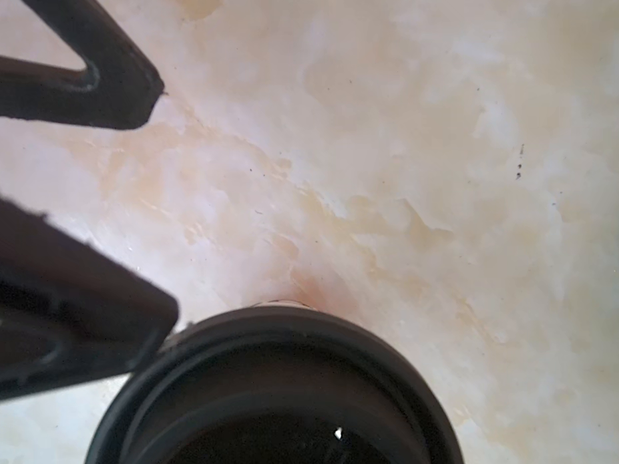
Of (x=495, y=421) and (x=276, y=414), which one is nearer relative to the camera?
(x=276, y=414)

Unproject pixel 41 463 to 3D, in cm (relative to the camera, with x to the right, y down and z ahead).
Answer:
(-13.3, 10.7, 20.4)

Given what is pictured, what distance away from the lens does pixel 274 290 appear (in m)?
0.21

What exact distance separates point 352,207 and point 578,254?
0.347ft

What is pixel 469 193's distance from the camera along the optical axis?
0.21 meters

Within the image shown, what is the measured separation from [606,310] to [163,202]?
0.694ft

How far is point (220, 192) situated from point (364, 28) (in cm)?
9.4

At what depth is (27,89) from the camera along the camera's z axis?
9.5 cm

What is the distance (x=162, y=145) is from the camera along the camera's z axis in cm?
20.8

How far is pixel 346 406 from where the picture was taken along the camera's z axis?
3.32 inches

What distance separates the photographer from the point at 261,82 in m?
0.21

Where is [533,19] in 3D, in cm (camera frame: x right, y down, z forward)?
(9.8, -8.7, 21.6)

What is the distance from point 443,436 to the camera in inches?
3.82

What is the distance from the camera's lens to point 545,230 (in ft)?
0.71

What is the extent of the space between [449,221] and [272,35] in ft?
0.37

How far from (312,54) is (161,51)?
0.07 metres

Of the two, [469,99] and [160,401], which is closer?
[160,401]

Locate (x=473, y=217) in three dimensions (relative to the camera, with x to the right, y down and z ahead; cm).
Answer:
(7.4, -0.5, 21.4)

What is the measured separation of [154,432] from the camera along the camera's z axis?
0.08 m

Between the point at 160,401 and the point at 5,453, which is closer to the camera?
the point at 160,401

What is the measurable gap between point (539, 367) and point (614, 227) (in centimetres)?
6.8
